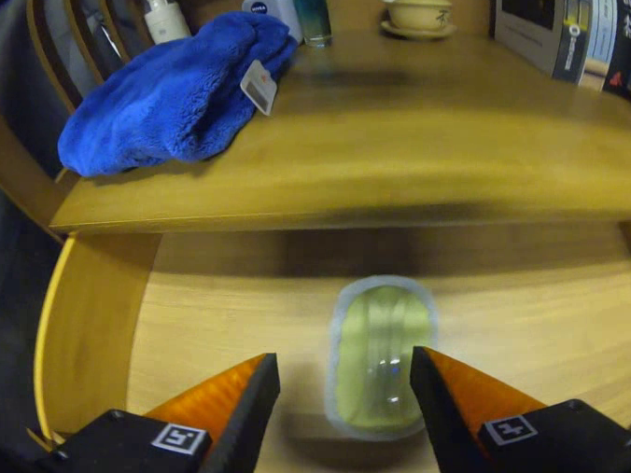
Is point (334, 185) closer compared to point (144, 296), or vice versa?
point (334, 185)

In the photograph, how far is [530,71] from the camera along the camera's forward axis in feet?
0.659

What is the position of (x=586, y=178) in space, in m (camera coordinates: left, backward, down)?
(-0.150, -0.117, -0.038)

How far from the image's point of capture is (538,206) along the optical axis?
116 mm

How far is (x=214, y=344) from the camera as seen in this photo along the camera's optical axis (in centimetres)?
24.6

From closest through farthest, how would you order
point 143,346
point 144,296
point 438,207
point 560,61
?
point 438,207 < point 560,61 < point 143,346 < point 144,296

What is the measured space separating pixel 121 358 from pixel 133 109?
26.0 centimetres

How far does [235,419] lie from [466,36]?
1.554 ft

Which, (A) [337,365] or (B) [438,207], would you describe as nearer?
(B) [438,207]

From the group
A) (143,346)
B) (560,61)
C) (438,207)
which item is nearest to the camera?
(438,207)

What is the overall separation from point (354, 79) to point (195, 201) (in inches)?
6.54

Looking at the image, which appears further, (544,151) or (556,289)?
(556,289)

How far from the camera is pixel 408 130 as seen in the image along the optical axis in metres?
0.163

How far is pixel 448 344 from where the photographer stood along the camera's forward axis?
201 millimetres

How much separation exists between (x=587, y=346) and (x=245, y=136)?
33.7 centimetres

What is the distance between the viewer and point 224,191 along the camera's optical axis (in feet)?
0.528

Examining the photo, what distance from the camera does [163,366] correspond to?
9.53 inches

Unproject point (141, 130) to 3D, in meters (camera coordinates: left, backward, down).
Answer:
(0.100, -0.143, -0.068)

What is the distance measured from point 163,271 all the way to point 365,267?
0.211 meters

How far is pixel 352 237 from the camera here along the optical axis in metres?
0.272

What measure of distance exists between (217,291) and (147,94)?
203 mm

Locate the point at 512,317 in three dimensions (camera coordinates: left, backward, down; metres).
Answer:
(-0.158, -0.201, 0.076)

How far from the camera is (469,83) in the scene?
0.191m
